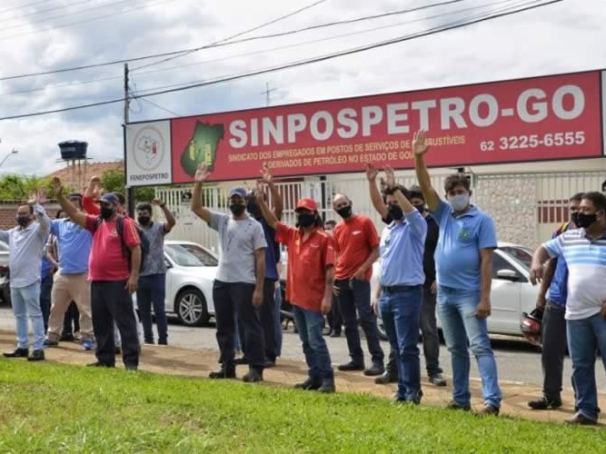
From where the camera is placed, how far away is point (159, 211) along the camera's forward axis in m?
25.5

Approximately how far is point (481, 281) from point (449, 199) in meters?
0.66

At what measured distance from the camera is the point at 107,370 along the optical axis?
351 inches

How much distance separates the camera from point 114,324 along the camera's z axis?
385 inches

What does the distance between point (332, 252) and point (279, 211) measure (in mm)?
1344

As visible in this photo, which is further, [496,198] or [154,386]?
[496,198]

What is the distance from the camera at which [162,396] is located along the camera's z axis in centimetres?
720

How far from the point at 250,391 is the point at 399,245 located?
1731 millimetres

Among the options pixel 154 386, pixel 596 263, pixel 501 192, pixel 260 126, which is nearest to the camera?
pixel 596 263

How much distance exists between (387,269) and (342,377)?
2.17 metres

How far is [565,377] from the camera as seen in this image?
393 inches

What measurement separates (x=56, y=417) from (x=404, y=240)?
126 inches

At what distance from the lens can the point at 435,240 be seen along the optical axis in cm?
901

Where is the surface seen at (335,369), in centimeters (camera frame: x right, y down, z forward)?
(36, 155, 1027)

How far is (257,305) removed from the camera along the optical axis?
871 cm

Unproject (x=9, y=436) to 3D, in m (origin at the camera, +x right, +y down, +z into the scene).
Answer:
(-1.77, 1.26, 5.69)

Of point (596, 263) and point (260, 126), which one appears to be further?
point (260, 126)

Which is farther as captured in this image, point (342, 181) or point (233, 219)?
point (342, 181)

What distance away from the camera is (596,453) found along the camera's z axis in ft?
18.4

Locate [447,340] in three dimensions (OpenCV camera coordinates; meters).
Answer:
(1.11, 0.87, 7.21)

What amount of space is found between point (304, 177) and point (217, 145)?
2964 millimetres

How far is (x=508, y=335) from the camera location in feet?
41.9

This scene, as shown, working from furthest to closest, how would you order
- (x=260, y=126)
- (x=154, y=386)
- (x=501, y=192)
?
(x=260, y=126), (x=501, y=192), (x=154, y=386)
